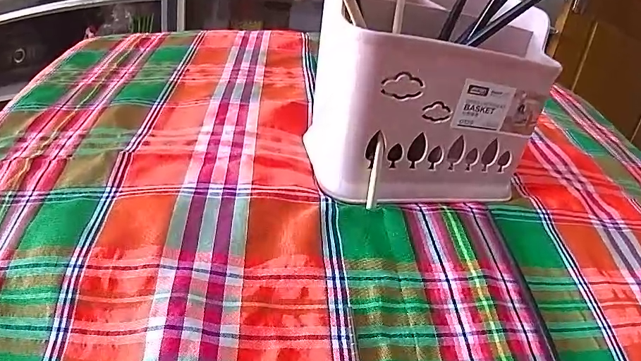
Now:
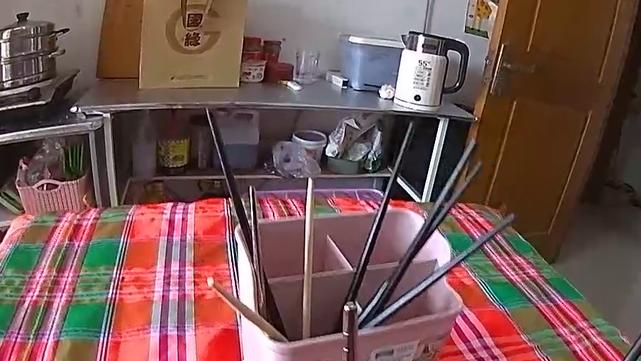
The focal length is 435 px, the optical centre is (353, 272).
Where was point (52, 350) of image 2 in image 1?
[98, 113]
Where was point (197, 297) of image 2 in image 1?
[266, 84]
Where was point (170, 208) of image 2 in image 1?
[244, 31]
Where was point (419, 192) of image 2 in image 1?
hidden
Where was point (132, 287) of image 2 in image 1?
[196, 75]
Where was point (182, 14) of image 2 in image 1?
out of view
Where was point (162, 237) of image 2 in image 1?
[234, 46]
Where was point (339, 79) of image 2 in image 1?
out of view
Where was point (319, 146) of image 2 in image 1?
hidden
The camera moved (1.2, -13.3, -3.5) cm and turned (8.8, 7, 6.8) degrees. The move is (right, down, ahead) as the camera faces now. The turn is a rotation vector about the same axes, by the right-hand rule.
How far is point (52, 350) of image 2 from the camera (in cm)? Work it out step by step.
In image 1: (98, 113)
Lens distortion: too large to triangulate
Depth by eye ≈ 32.7 cm
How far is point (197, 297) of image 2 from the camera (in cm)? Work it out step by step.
In image 1: (266, 84)
Lens distortion: too large to triangulate
Depth by eye ≈ 42.8 cm
